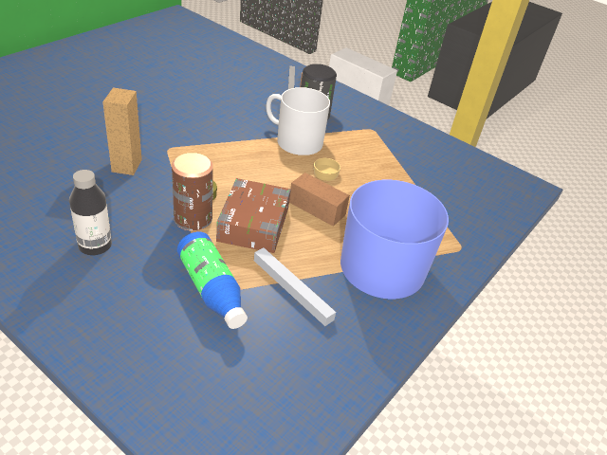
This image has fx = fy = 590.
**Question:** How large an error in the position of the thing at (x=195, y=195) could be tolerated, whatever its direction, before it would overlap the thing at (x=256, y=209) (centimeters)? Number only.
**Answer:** 2.1

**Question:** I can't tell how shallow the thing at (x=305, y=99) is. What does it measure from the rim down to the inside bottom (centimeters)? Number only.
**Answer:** 9.7

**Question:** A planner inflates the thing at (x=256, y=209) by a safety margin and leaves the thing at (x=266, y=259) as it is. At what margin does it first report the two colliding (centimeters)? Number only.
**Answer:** 1.1

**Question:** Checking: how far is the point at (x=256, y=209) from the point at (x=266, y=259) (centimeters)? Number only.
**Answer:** 9.6

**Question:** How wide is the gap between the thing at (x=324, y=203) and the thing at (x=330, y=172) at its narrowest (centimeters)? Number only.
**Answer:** 5.6

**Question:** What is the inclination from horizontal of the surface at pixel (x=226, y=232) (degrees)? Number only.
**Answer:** 90

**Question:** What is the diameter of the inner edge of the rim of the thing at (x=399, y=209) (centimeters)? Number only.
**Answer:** 15.1

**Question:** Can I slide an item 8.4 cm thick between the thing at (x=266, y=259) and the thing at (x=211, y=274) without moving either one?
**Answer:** no

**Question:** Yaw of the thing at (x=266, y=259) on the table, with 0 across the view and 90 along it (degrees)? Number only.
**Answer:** 48

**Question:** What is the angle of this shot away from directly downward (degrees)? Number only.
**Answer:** 49

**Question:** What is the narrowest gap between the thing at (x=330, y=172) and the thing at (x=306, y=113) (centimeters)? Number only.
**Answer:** 4.2

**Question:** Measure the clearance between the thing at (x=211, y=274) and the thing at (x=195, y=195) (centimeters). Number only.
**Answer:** 5.5

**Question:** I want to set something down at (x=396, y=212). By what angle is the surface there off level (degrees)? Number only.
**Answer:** 88

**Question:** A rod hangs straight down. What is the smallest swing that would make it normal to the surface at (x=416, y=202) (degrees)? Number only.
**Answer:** 88

